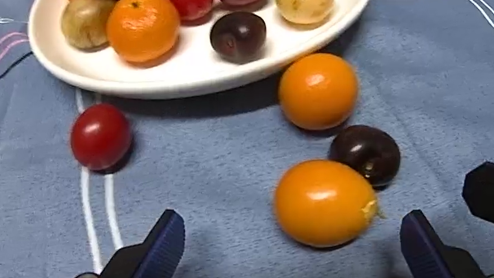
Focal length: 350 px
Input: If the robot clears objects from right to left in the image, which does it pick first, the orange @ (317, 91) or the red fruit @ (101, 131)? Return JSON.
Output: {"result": "the orange"}
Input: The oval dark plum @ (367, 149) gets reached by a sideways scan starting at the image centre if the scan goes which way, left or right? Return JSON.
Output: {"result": "right"}
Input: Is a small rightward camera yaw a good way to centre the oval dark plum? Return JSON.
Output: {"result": "yes"}
